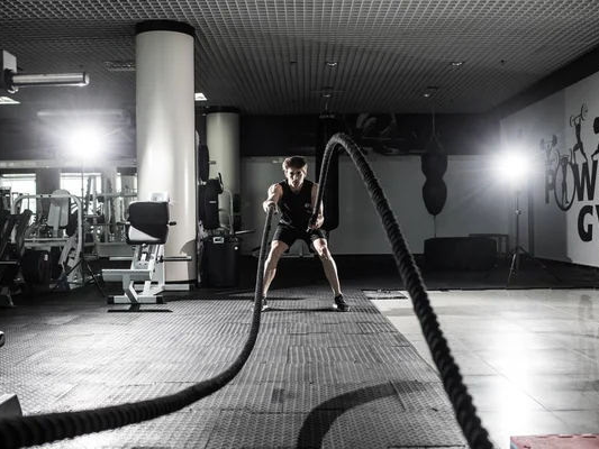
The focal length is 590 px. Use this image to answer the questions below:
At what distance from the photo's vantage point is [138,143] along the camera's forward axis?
7163mm

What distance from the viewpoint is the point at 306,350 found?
3.62 meters

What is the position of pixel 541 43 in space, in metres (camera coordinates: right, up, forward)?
(3.30, 2.48, 8.12)

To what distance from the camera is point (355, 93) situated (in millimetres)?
11302

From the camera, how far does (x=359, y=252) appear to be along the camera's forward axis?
13530 mm

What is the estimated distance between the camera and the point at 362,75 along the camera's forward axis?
9.89m

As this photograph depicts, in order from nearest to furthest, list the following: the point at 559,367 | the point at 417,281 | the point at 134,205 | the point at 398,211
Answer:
the point at 417,281 → the point at 559,367 → the point at 134,205 → the point at 398,211

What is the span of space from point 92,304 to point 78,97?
22.6 ft

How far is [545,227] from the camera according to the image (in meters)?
10.8

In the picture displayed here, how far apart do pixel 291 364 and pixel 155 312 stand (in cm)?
245

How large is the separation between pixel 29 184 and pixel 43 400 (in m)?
16.6

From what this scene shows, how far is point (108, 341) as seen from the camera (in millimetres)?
4025

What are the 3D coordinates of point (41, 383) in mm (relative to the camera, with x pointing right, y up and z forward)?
(-1280, -788, 2928)

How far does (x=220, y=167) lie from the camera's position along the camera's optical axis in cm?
1273

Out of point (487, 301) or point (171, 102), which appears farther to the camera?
point (171, 102)

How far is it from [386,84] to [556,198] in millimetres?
3538

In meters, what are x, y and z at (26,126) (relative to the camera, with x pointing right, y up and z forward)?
(-6.12, 2.20, 13.24)

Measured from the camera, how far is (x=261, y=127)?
44.6 feet

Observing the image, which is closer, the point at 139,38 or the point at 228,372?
the point at 228,372

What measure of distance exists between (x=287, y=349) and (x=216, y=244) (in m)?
3.73

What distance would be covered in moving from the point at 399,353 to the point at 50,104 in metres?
10.8

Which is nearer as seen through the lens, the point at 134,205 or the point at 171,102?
the point at 134,205

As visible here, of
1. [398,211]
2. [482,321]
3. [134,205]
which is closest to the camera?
[482,321]
